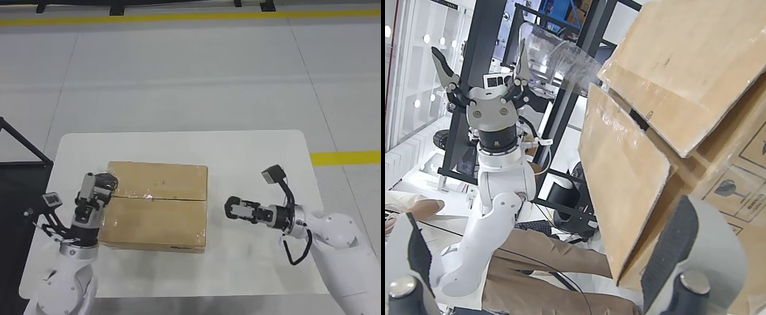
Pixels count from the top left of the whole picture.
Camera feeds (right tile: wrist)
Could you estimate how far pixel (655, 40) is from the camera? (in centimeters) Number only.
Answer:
30.6
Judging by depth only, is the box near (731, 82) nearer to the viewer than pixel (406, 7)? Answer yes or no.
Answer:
yes
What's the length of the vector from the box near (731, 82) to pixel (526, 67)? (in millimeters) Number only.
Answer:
260
